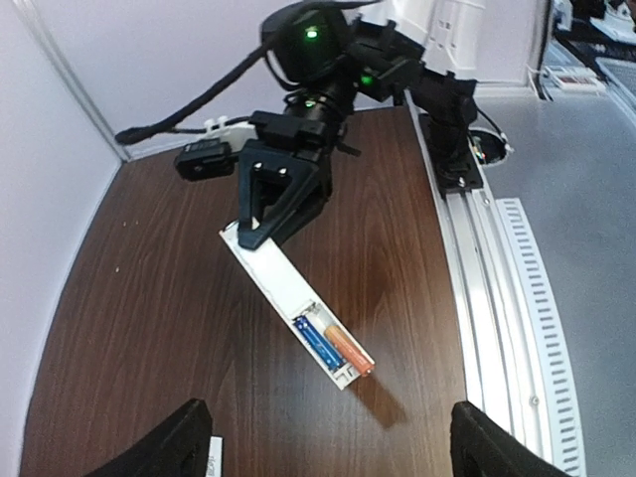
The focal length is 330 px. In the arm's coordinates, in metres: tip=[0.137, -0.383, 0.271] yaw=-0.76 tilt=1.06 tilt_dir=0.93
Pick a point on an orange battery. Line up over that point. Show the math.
Orange battery: at (336, 337)
Going straight down, the gripper lands at: (383, 446)
Gap right in the picture ≈ -0.018 m
Gap up in the picture ≈ 0.068 m
Picture right, in the arm's axes = (cos(yaw), sin(yaw)) = (cos(-0.76), sin(-0.76)) = (0.725, -0.689)
Picture up, in the arm's axes = (-sin(yaw), cos(yaw)) = (0.689, 0.725)
Move = gap right × picture right + gap up × picture up = -0.018 × (0.725, -0.689) + 0.068 × (0.689, 0.725) = (0.034, 0.062) m
New position = tip + move = (0.137, -0.383) + (0.034, 0.062) = (0.171, -0.321) m
Distance to move = √(0.034² + 0.062²) = 0.071 m
Lined up already (within 0.02 m)? 0.071 ≥ 0.02, so no
